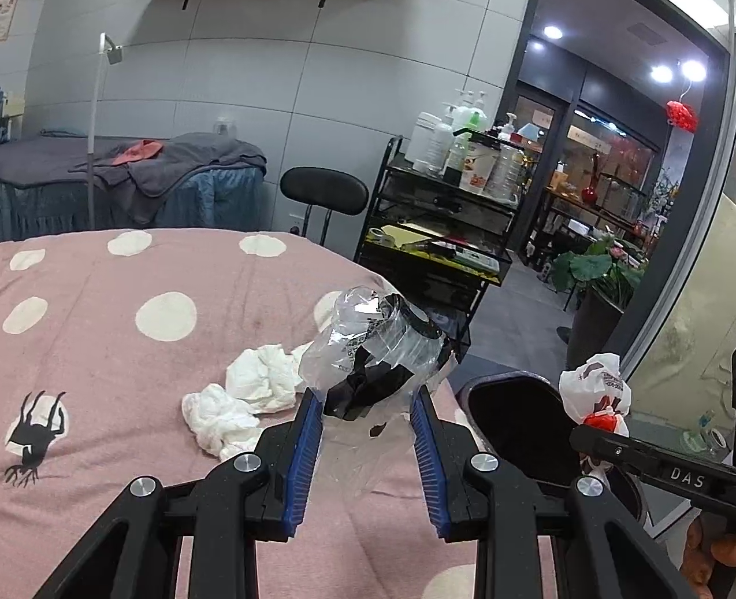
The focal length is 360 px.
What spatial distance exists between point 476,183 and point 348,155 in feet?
2.106

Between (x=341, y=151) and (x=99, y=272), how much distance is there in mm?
1067

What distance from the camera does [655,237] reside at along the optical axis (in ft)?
10.515

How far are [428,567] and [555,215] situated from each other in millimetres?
4372

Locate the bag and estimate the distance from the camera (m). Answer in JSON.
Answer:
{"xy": [595, 388], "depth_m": 0.195}

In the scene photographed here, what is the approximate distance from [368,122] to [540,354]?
1.817m

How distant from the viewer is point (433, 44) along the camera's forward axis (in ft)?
3.312

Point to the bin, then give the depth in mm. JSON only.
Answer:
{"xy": [516, 428], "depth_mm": 510}

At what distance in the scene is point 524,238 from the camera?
13.631ft

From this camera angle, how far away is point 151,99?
124.9 centimetres

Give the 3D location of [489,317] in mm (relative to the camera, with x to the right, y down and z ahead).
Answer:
(873, 125, 2462)

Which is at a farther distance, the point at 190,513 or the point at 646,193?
the point at 646,193

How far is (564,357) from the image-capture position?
2220 mm

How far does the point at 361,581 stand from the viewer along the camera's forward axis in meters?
0.149

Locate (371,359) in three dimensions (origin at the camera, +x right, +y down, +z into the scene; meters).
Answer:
(0.001, 0.018, 0.106)

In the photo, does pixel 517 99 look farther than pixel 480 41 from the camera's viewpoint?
Yes

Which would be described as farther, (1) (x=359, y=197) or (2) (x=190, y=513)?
(1) (x=359, y=197)

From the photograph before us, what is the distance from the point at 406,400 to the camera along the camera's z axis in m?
0.116

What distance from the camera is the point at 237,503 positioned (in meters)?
0.062

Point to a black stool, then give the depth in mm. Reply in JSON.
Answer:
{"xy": [323, 190], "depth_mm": 1129}
